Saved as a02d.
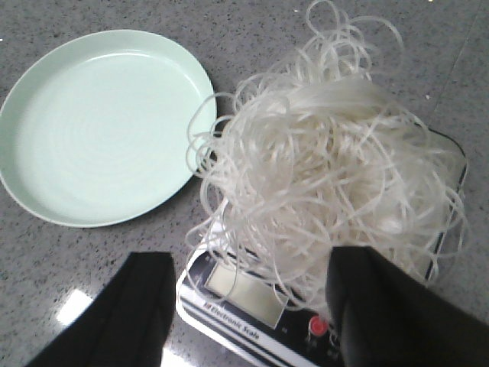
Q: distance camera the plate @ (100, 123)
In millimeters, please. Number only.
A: 330
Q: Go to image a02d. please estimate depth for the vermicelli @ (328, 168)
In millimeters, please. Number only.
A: 206
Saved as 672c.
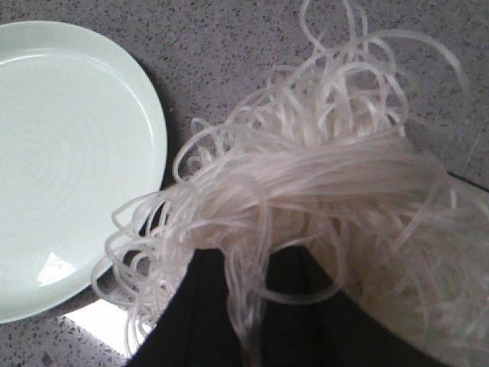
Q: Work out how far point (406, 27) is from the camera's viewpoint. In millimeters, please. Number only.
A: 259
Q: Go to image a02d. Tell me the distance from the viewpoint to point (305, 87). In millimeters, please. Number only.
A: 219
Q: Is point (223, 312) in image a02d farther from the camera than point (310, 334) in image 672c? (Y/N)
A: Y
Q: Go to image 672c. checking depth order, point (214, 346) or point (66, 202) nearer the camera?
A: point (214, 346)
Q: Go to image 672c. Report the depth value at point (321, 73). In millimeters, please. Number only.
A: 151
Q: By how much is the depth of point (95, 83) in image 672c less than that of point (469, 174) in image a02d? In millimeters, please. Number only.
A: 58
